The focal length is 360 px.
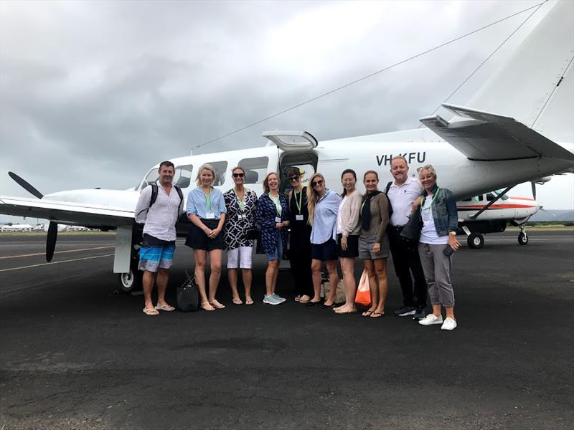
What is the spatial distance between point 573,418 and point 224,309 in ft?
13.1

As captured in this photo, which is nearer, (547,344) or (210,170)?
(547,344)

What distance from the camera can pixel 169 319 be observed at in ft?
15.5

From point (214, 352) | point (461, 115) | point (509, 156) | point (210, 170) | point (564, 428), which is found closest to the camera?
point (564, 428)

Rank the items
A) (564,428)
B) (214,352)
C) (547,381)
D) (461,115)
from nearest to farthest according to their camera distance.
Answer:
1. (564,428)
2. (547,381)
3. (214,352)
4. (461,115)

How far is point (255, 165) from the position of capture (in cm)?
826

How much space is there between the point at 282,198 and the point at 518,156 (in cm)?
453

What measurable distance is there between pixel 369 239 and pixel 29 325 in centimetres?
444

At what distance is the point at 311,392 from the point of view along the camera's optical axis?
105 inches

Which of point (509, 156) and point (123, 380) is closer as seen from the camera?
point (123, 380)

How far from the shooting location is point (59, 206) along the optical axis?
538cm

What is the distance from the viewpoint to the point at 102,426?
2223mm

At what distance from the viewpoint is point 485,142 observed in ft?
20.6

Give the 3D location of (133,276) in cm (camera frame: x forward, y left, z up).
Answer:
(639, 271, -109)

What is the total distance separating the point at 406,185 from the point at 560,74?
4.37 meters

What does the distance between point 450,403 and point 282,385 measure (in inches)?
46.9

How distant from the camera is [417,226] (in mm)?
4285

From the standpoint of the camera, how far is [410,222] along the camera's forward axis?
4320 millimetres

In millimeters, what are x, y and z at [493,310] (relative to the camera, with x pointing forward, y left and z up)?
(4988, -2842, -1320)

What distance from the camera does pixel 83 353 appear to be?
11.5ft

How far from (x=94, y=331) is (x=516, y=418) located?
421cm

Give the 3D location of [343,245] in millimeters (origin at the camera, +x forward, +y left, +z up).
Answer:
(4844, -753, -408)
